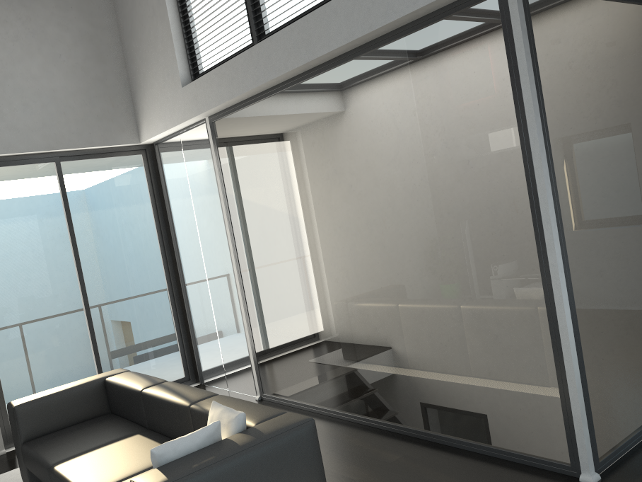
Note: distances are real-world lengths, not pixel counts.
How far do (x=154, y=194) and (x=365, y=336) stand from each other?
11.0 ft

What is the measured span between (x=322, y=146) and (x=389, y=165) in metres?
0.69

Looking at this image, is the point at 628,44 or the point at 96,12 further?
the point at 96,12

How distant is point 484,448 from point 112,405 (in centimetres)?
286

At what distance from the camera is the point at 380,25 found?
149 inches

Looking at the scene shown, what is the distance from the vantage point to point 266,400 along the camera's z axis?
19.3 feet

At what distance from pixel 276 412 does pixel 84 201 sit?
3.99m

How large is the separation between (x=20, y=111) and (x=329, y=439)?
13.8 ft

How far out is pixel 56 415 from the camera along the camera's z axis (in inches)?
187

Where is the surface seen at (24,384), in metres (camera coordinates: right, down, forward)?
(-2.81, 1.36, 5.94)

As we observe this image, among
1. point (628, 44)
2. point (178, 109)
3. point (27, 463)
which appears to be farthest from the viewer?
point (178, 109)

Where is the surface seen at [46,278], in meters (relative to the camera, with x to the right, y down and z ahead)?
(-2.68, 0.37, 6.13)

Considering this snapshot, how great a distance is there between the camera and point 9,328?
5.90 m

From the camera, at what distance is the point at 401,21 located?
12.3 feet

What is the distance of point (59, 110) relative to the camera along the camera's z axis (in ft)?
20.4

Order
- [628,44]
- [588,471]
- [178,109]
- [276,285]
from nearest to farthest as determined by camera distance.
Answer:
[588,471], [628,44], [276,285], [178,109]

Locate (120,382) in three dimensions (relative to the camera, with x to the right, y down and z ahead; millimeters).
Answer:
(-1521, 1073, 4750)

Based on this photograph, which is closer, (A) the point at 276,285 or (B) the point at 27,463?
(B) the point at 27,463

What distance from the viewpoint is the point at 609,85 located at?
3.78 m

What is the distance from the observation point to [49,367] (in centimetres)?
609

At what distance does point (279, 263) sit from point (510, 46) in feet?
8.91

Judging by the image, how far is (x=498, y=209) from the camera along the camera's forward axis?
3.53 meters

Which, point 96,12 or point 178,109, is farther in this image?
point 96,12
